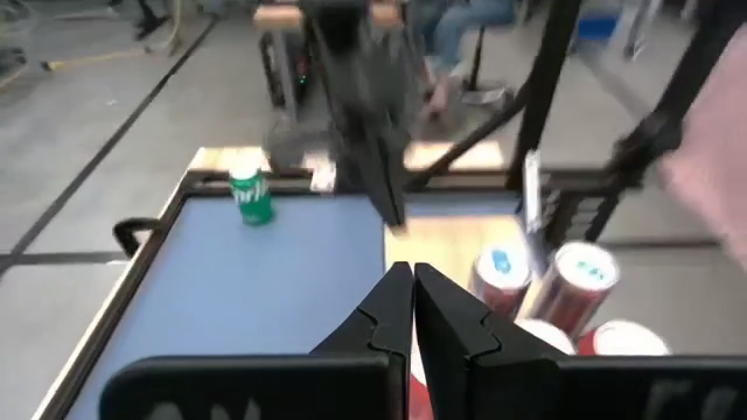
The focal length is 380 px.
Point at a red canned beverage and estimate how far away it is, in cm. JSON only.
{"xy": [502, 275], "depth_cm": 37.1}
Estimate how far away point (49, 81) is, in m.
2.770
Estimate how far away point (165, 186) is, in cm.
200.9
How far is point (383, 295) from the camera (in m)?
0.082
